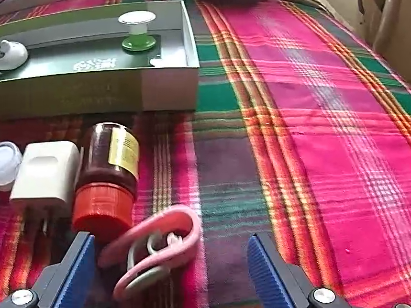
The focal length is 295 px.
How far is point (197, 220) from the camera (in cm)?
12.5
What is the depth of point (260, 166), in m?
0.169
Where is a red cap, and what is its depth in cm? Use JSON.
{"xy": [103, 208], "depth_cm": 12.2}
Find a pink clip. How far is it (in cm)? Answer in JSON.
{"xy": [157, 249], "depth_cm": 12.5}
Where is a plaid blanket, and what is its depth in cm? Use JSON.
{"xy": [339, 130], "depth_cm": 19.1}
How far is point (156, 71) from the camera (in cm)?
18.2
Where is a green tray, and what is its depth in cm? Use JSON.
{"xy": [56, 93], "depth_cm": 19.0}
